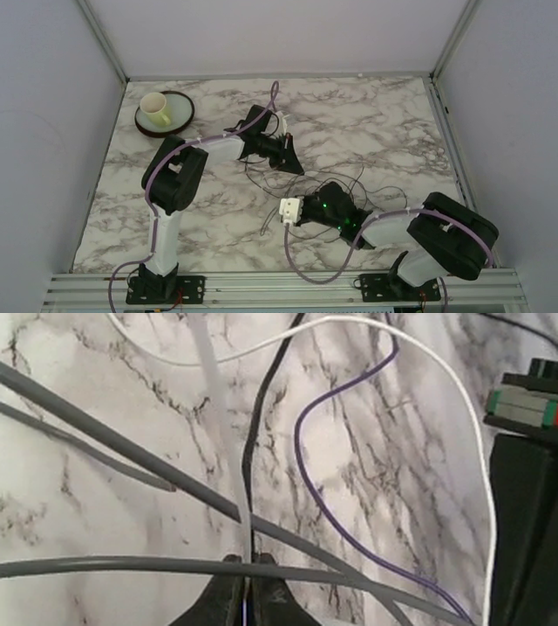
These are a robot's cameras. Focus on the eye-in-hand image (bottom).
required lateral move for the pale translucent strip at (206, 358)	left
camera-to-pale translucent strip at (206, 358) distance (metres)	0.217
